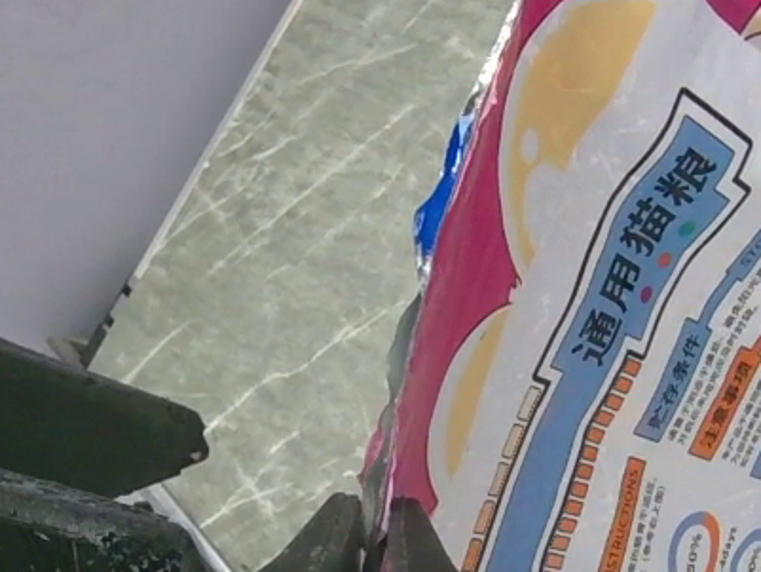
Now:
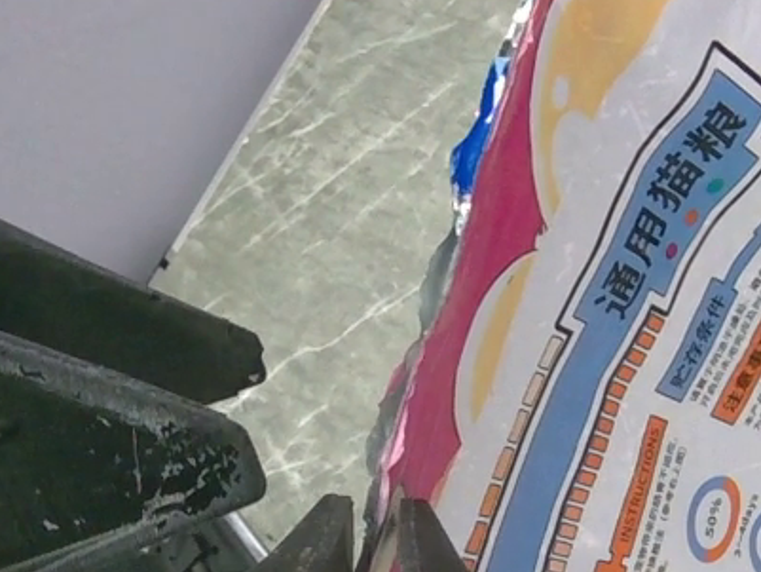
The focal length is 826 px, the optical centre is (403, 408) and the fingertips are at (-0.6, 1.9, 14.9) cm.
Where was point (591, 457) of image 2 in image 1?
[571, 503]
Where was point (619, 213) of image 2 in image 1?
[594, 262]
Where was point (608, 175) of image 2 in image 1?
[581, 225]
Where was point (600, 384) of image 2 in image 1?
[579, 431]
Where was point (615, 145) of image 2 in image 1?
[588, 194]
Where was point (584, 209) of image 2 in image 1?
[559, 259]
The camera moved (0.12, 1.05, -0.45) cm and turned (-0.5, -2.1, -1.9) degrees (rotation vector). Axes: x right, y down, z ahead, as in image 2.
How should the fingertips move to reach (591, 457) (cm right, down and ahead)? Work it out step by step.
Match in image 1: (571, 503)
Lens distortion: small
With the camera's turn undone = (571, 503) rotated by (0.5, 2.1, 1.9) degrees = (599, 503)
Disparity in y = 503 − 457 = 46 px
Pixels from centre = 503 − 408 = 95 px
Depth = (focal length × move down − pixels from centre × move ahead) / disparity = (826 × 1.05 − 95 × (-0.45)) / 46 = (867.3 − (-42.75)) / 46 = 910.05 / 46 = 19.8 cm
Right of the camera = (x − centre x) × depth / focal length = (591 − 403) × 19.8 / 826 = 4.5 cm
Down from the camera = (y − centre y) × depth / focal length = (457 − 408) × 19.8 / 826 = 1.2 cm
Offset = (right, down, depth) − fingertips = (4.5, 1.2, 19.8) − (-0.6, 1.9, 14.9) = (5.1, -0.7, 4.9) cm
Would the fingertips close on that exact spot? no
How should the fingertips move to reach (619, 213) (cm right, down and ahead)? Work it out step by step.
Match in image 1: (594, 262)
Lens distortion: small
With the camera's turn undone = (594, 262) rotated by (0.5, 2.1, 1.9) degrees = (631, 260)
Disparity in y = 260 − 213 = 47 px
Pixels from centre = 260 − 408 = -148 px
Depth = (focal length × move down − pixels from centre × move ahead) / disparity = (826 × 1.05 − (-148) × (-0.45)) / 47 = (867.3 − 66.6) / 47 = 800.7 / 47 = 17.0 cm
Right of the camera = (x − centre x) × depth / focal length = (619 − 403) × 17.0 / 826 = 4.4 cm
Down from the camera = (y − centre y) × depth / focal length = (213 − 408) × 17.0 / 826 = -4.0 cm
Offset = (right, down, depth) − fingertips = (4.4, -4.0, 17.0) − (-0.6, 1.9, 14.9) = (5.0, -5.9, 2.1) cm
Would the fingertips close on that exact spot? no
